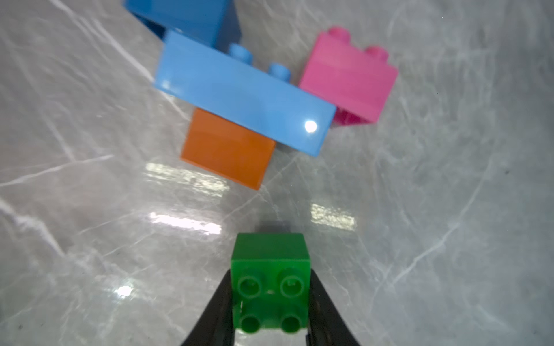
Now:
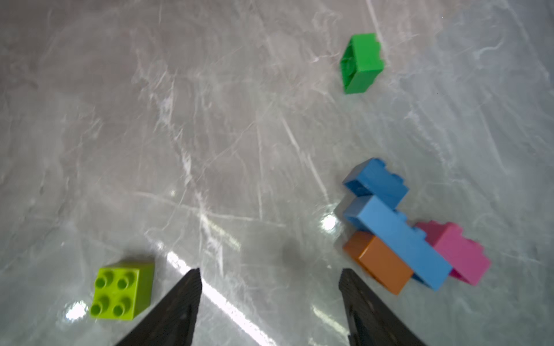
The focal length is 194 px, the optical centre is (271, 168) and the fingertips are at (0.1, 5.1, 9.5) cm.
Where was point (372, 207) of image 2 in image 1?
[171, 51]
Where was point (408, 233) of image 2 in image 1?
[255, 79]
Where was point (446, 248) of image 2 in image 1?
[322, 77]
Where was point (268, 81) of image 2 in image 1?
out of view
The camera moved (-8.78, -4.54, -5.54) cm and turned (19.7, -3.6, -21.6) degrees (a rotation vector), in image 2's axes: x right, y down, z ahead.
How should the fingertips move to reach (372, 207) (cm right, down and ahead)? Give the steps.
Same point in image 1: (171, 51)
Lens distortion: small
Corrected for the turn = (171, 51) rotated by (-19.7, 3.6, 21.6) degrees = (229, 109)
Shift in x = 229 − 372 = -143 px
Pixels from centre = 229 − 271 = -42 px
Depth = (focal length × move right − pixels from centre × move ahead) ÷ shift = (194 × (-8.78) − (-42) × (-5.54)) ÷ (-143) = (-1703.32 − 232.68) ÷ (-143) = -1936 ÷ (-143) = 13.5 cm
Right of the camera ≈ 7.1 cm
Down from the camera ≈ 2.5 cm
From the fingertips = (right, down, depth) − fingertips = (7.1, 2.5, 13.5) − (0.1, 5.1, 9.5) = (7.0, -2.6, 4.0) cm
Between the fingers? no
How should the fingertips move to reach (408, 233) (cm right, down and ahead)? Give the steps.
Same point in image 1: (255, 79)
Lens distortion: small
Corrected for the turn = (255, 79) rotated by (-19.7, 3.6, 21.6) degrees = (287, 152)
Shift in x = 287 − 408 = -121 px
Pixels from centre = 287 − 271 = 16 px
Depth = (focal length × move right − pixels from centre × move ahead) ÷ shift = (194 × (-8.78) − 16 × (-5.54)) ÷ (-121) = (-1703.32 − (-88.64)) ÷ (-121) = -1614.68 ÷ (-121) = 13.3 cm
Right of the camera ≈ 9.5 cm
Down from the camera ≈ 4.1 cm
From the fingertips = (right, down, depth) − fingertips = (9.5, 4.1, 13.3) − (0.1, 5.1, 9.5) = (9.4, -1.0, 3.8) cm
Between the fingers? no
